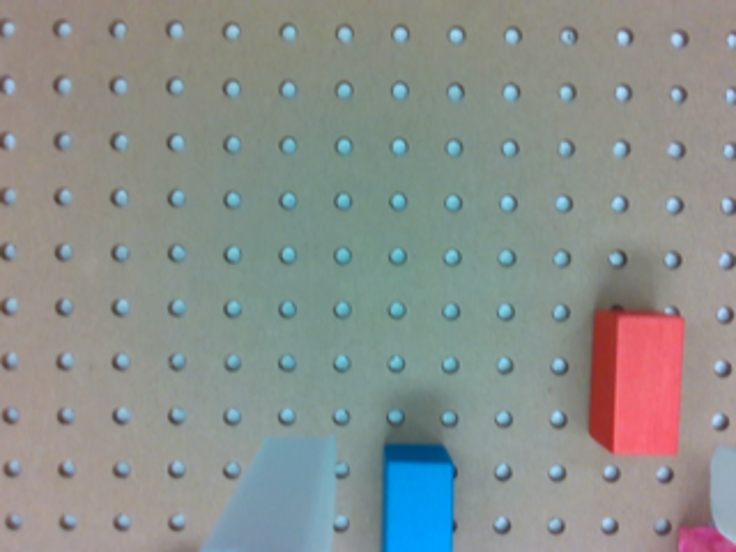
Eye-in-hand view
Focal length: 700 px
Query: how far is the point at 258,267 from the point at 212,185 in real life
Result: 43 mm
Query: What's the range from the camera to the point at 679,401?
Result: 301 mm
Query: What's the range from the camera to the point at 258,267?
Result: 324 mm
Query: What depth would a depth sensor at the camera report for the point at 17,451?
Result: 328 mm
